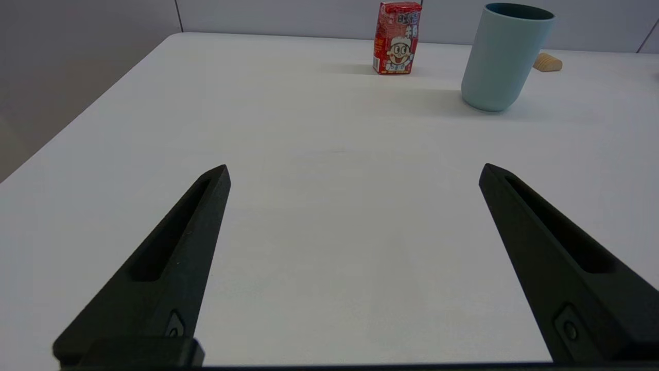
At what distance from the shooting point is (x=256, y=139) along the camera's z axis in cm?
32.9

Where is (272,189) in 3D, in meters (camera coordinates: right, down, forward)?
(-0.052, -0.001, 0.275)

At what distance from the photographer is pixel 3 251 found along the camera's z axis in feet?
0.715

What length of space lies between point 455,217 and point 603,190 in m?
0.152

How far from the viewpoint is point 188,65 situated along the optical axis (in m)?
0.464

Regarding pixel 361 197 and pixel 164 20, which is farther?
pixel 164 20

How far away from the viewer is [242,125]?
1.143ft

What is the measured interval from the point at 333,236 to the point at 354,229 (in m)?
0.018

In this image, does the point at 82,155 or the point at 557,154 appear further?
the point at 557,154

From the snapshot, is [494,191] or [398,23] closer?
[494,191]

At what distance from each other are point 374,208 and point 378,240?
33mm

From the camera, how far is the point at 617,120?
15.70 inches

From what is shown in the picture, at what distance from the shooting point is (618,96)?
1.485 ft

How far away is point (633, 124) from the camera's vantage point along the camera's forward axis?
392 millimetres

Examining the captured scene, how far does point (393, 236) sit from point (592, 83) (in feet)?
1.496

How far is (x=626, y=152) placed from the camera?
0.345m

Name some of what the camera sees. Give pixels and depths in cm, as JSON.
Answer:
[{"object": "milk", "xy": [396, 37], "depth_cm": 43.5}]

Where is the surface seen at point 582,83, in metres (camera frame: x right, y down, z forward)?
(0.364, -0.157, 0.482)
